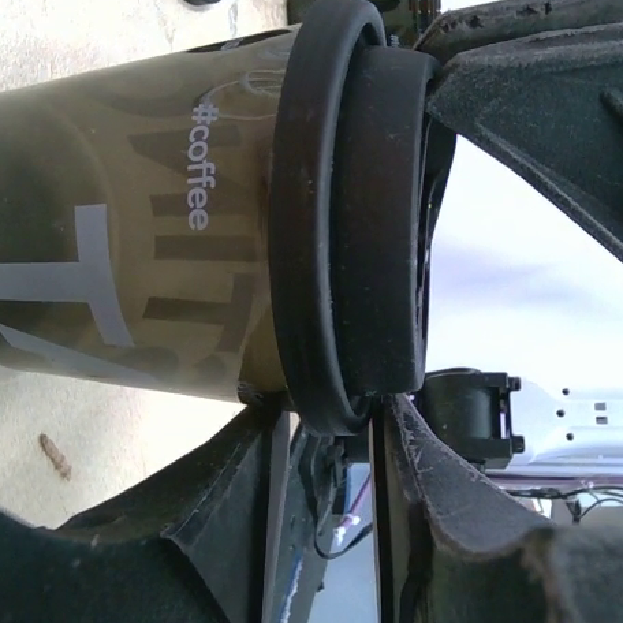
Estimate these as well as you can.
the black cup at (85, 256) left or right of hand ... left
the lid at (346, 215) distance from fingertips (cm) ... 6.7
